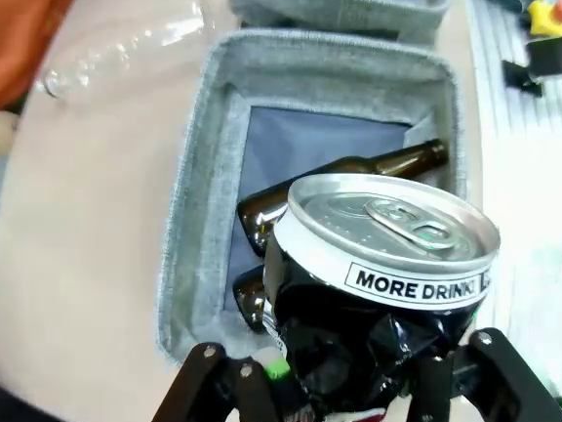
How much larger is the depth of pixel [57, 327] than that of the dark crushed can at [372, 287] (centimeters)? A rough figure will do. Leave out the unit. 25
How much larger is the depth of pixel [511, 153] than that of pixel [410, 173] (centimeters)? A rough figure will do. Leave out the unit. 17
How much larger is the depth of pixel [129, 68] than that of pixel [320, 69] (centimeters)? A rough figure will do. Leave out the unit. 8
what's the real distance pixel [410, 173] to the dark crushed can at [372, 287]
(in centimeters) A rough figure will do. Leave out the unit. 23
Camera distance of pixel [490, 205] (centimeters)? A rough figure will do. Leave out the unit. 46
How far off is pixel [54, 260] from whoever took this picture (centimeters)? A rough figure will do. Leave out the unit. 36
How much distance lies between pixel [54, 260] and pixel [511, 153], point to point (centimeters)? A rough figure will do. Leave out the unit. 66
